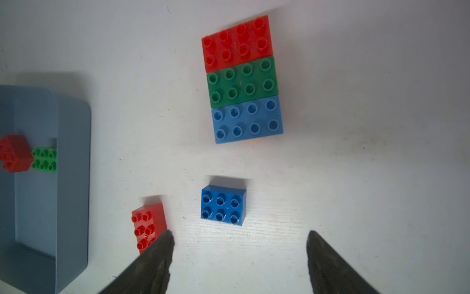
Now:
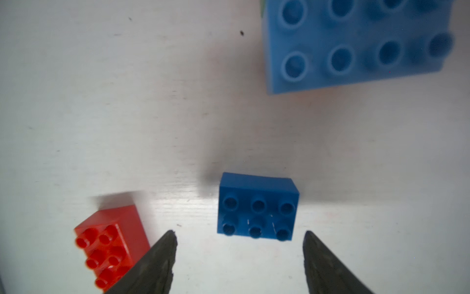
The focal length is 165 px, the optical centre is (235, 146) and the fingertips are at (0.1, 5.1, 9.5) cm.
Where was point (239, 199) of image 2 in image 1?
[210, 197]
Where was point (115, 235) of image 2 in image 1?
[150, 217]
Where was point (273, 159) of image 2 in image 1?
[235, 177]
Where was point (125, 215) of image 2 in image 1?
[156, 208]
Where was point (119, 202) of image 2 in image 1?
[154, 201]
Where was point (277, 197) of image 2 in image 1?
[229, 196]
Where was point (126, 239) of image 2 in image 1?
[155, 221]
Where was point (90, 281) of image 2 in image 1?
[135, 244]
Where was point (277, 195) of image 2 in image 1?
[230, 196]
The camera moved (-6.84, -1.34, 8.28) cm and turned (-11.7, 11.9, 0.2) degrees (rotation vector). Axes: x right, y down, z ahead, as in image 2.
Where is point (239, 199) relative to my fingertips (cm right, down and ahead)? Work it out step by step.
In image 1: (210, 197)
Lens distortion: small
Corrected for the turn = (210, 197) rotated by (11.7, -11.9, -0.2) degrees = (175, 164)
Disparity in x = 175 - 239 = -64 px
Pixels from centre = 175 - 235 = -60 px
Depth = (focal length × move right - pixels from centre × move ahead) / disparity = (165 × (-6.84) - (-60) × 8.28) / (-64) = (-1128.6 - (-496.8)) / (-64) = -631.8 / (-64) = 9.9 cm
Right of the camera ≈ 0.2 cm
Down from the camera ≈ 3.0 cm
Offset = (right, down, depth) - fingertips = (0.2, 3.0, 9.9) - (0.1, 5.1, 9.5) = (0.1, -2.1, 0.4) cm
Between the fingers? maybe
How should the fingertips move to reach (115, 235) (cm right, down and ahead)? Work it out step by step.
In image 1: (150, 217)
Lens distortion: small
Corrected for the turn = (150, 217) rotated by (11.7, -11.9, -0.2) degrees = (109, 187)
Disparity in y = 187 - 235 = -48 px
Pixels from centre = 187 - 146 = 41 px
Depth = (focal length × move down - pixels from centre × move ahead) / disparity = (165 × (-1.34) - 41 × 8.28) / (-48) = (-221.1 - 339.48) / (-48) = -560.58 / (-48) = 11.7 cm
Right of the camera ≈ -8.6 cm
Down from the camera ≈ 5.9 cm
Offset = (right, down, depth) - fingertips = (-8.6, 5.9, 11.7) - (0.1, 5.1, 9.5) = (-8.7, 0.8, 2.2) cm
Between the fingers? no
